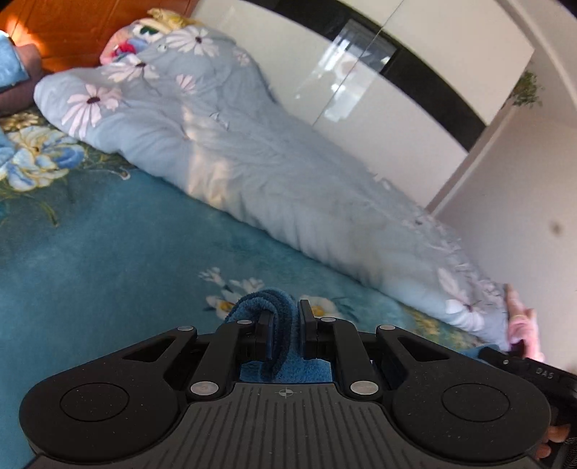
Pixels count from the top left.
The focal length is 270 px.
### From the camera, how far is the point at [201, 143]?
~41.9 cm.

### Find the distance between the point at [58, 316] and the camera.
~17.0 cm.

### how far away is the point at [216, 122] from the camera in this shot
~55.4 cm.

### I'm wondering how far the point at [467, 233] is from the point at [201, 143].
~309.3 cm.

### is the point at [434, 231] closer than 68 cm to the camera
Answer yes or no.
No.

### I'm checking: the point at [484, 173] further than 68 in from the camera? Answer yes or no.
Yes.

